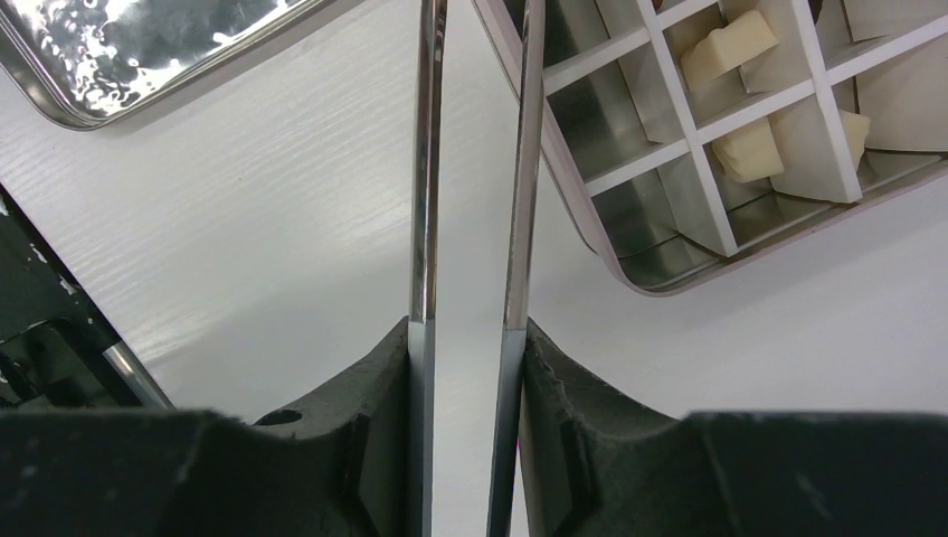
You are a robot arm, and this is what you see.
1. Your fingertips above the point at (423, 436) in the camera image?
Yes.
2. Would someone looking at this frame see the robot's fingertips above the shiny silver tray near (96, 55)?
No.
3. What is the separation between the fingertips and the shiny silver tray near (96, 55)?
20.4 cm.
